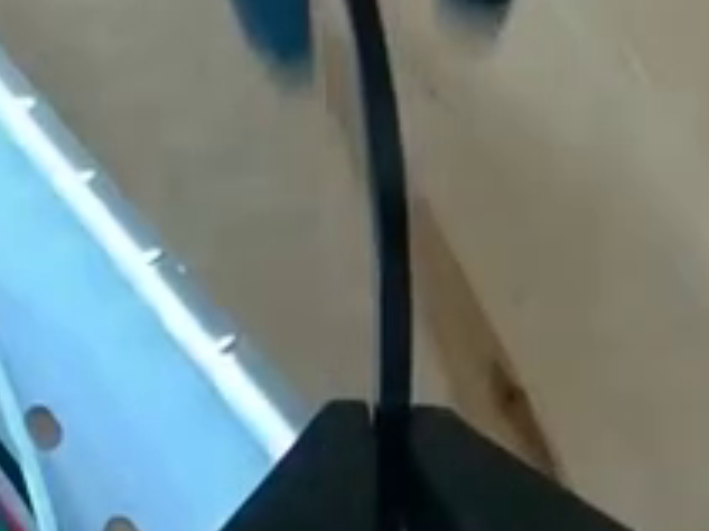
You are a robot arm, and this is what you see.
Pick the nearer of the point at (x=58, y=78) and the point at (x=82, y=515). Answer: The point at (x=82, y=515) is nearer.
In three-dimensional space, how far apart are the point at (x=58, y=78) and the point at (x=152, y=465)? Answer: Straight line: 7.3 cm.
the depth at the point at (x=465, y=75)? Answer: Estimated at 18.6 cm.
